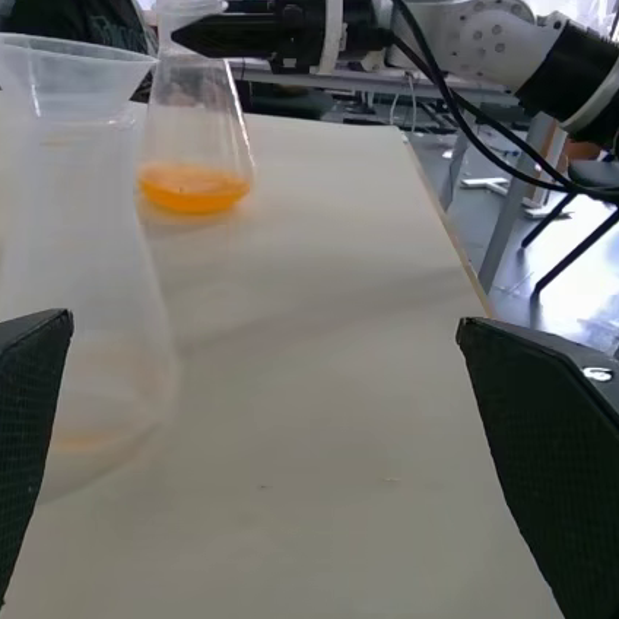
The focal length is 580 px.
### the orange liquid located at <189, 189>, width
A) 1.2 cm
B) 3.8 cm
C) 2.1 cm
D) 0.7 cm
B)

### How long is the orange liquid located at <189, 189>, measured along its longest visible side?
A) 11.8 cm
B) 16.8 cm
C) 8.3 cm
C)

